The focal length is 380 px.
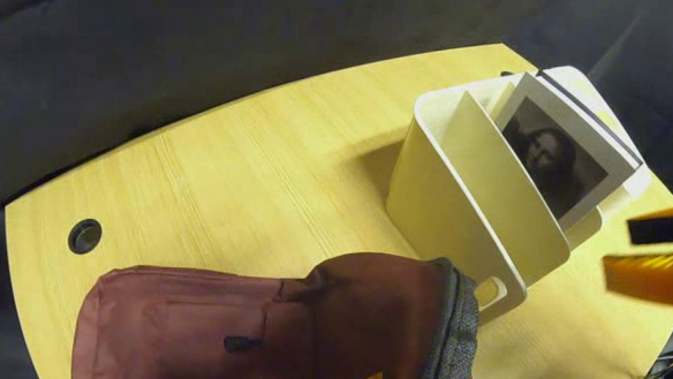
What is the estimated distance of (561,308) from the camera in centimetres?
42.9

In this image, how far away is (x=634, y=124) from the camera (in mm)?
993

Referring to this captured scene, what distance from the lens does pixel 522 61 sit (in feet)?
2.74

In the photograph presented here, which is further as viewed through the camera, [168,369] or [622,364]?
[622,364]

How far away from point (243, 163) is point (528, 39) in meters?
0.86

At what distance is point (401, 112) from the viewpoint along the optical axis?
0.64 meters

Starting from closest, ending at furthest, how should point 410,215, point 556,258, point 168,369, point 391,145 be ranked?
point 168,369, point 556,258, point 410,215, point 391,145

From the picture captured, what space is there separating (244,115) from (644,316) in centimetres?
78.9

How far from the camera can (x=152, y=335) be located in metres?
0.31

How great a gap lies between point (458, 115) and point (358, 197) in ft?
0.62

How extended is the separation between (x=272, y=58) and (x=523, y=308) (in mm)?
553

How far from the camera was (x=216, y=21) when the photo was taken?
402mm

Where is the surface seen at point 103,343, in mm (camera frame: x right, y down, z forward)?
(-247, 163, 290)

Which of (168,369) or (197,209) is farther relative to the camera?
(197,209)

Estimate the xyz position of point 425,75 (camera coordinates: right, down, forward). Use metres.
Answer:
(0.178, -0.276, 0.726)

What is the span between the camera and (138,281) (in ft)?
1.12

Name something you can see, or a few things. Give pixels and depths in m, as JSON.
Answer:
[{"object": "white bookshelf", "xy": [458, 195], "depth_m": 0.346}, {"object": "table", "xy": [255, 173], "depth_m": 0.531}, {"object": "maroon schoolbag", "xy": [208, 366], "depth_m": 0.299}]

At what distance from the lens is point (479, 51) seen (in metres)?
0.83
